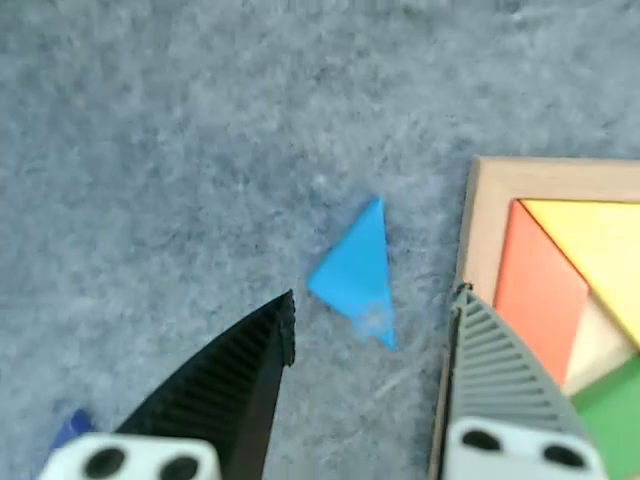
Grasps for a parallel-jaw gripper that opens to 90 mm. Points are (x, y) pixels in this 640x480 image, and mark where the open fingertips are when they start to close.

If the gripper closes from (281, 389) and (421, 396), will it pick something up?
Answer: No

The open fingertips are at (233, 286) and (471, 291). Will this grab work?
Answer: No

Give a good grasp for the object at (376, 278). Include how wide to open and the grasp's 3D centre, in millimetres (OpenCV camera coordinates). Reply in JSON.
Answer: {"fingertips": [[273, 281], [424, 264]], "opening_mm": 46, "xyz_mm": [8, 10, 137]}

